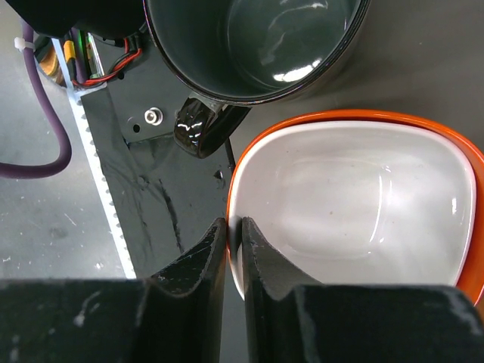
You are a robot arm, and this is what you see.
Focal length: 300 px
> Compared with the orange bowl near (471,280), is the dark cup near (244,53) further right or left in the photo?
left
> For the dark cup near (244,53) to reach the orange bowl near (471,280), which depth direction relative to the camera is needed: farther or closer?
closer
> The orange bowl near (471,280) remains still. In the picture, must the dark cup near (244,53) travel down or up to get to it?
down
